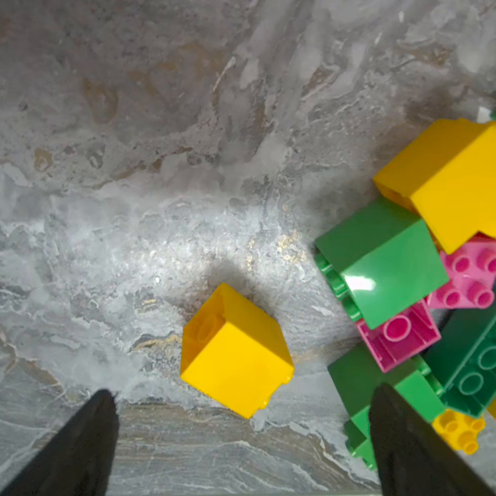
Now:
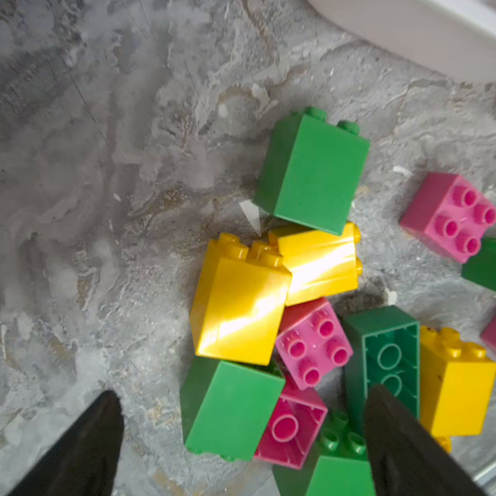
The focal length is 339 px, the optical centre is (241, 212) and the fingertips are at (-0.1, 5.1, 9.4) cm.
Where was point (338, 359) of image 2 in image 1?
[481, 300]
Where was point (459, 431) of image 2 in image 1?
out of view
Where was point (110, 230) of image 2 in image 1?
[374, 43]
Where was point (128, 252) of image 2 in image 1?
[372, 75]
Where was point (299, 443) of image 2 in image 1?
[394, 351]
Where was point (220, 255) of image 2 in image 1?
[487, 128]
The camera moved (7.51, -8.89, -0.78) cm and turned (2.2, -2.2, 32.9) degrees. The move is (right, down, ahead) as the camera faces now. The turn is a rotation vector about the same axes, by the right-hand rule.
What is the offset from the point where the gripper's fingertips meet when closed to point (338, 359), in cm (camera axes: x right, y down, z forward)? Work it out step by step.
Same point in image 1: (481, 300)
Lens distortion: small
Corrected for the turn = (481, 300) rotated by (-2.2, 2.2, -32.9) degrees = (515, 162)
Disparity in y = 162 - 359 = -197 px
Pixels from centre = 162 - 212 = -50 px
Depth = (focal length · move down - pixels from centre · move ahead) / disparity = (339 · (-8.89) - (-50) · (-0.78)) / (-197) = (-3013.71 - 39) / (-197) = -3052.71 / (-197) = 15.5 cm
Right of the camera ≈ 4.4 cm
Down from the camera ≈ 6.3 cm
Offset = (right, down, depth) - fingertips = (4.4, 6.3, 15.5) - (-0.1, 5.1, 9.4) = (4.5, 1.2, 6.1) cm
Between the fingers? no
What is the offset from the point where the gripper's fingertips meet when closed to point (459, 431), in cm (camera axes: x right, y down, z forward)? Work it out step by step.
Same point in image 1: out of view, so can't triangulate
Depth ≈ 17.5 cm
Right of the camera ≈ 11.3 cm
Down from the camera ≈ 10.5 cm
Offset = (right, down, depth) - fingertips = (11.3, 10.5, 17.5) - (-0.1, 5.1, 9.4) = (11.4, 5.4, 8.1) cm
Between the fingers? no
